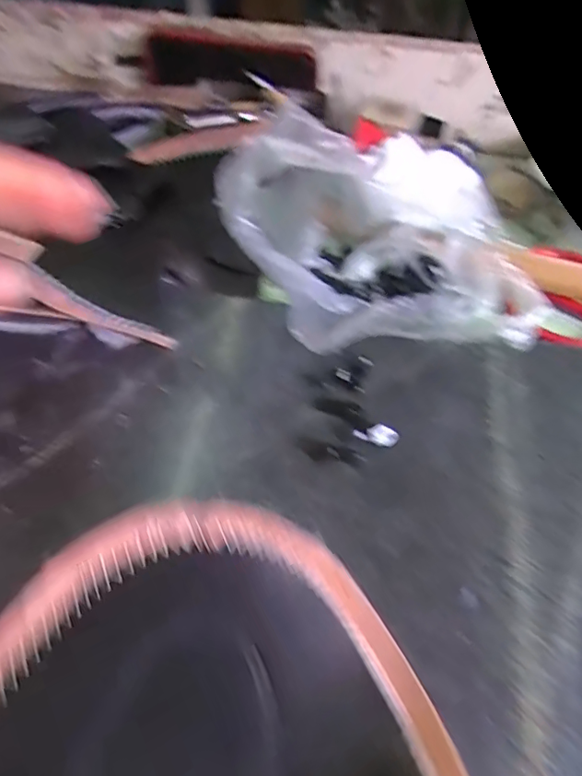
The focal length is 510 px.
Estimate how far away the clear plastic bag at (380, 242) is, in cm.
30.3
